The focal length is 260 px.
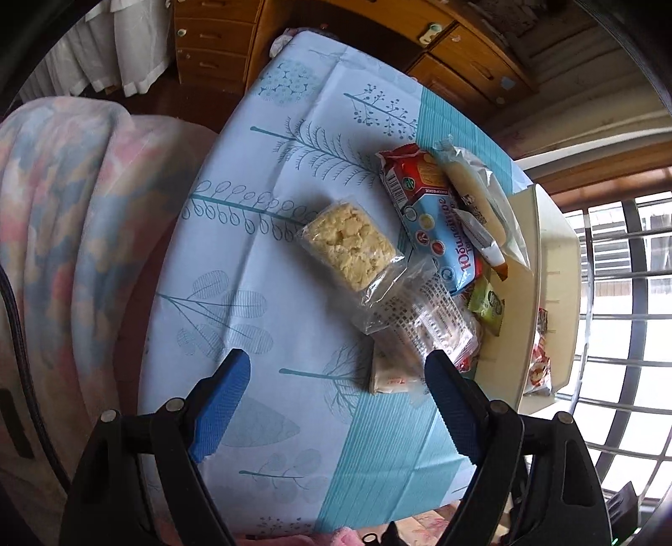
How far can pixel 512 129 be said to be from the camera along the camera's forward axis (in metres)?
0.57

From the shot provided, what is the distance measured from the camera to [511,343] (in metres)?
0.26

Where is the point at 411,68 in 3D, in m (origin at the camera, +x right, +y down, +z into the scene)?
(0.247, -0.691, 0.580)

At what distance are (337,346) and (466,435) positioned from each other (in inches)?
6.98

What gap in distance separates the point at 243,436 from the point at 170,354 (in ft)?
0.33

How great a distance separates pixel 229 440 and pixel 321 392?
0.10m

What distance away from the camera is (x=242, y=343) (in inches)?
8.22

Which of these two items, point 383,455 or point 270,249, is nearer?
point 270,249

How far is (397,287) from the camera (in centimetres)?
22.6

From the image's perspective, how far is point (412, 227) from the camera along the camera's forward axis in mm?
259

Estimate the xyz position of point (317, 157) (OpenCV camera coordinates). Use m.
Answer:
(-0.017, -0.130, 0.240)

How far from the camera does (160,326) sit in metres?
0.18

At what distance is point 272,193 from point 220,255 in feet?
0.24

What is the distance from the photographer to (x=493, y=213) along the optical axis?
219mm

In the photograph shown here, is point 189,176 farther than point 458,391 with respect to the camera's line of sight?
Yes

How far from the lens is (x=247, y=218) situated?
214mm
